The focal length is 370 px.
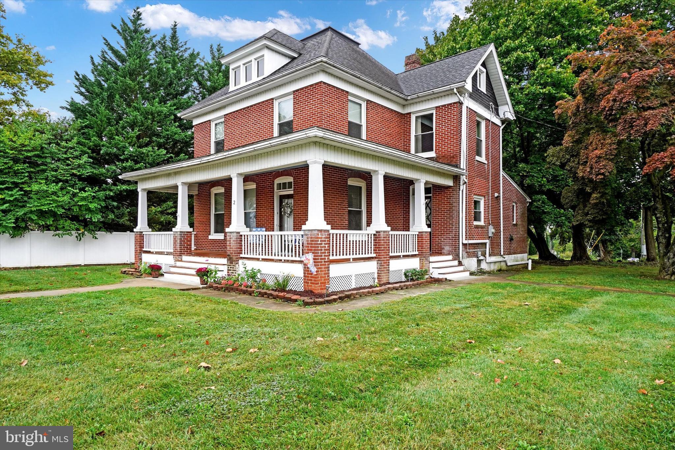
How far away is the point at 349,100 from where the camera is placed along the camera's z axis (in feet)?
41.3

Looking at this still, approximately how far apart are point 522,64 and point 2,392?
22610 mm

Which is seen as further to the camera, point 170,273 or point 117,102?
point 117,102

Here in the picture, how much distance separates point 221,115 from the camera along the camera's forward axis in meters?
15.1

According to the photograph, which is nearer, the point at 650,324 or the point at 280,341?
the point at 280,341

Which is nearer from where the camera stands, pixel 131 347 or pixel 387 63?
pixel 131 347

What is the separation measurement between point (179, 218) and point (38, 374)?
31.8 feet

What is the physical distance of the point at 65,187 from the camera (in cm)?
1673

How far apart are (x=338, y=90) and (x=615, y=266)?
16385 mm

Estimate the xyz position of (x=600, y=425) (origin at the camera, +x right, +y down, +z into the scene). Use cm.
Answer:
(215, 164, 303)

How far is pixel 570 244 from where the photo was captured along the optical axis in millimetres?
54594

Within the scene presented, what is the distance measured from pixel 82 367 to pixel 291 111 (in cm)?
1005

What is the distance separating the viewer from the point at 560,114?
14398 mm

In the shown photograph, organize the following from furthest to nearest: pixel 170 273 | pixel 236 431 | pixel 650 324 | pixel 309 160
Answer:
pixel 170 273 → pixel 309 160 → pixel 650 324 → pixel 236 431

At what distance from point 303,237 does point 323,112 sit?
4.58m

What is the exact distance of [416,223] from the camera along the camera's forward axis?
40.2 feet

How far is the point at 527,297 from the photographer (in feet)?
29.5

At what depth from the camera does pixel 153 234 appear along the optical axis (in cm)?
1471

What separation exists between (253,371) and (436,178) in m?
10.3

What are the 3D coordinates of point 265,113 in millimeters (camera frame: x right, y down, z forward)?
(-2567, -4002, 13266)

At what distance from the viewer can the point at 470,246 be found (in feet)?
47.6

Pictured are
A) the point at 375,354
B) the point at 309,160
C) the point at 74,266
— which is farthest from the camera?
the point at 74,266

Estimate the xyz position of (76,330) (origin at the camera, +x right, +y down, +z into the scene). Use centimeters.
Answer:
(-405, 164, 575)
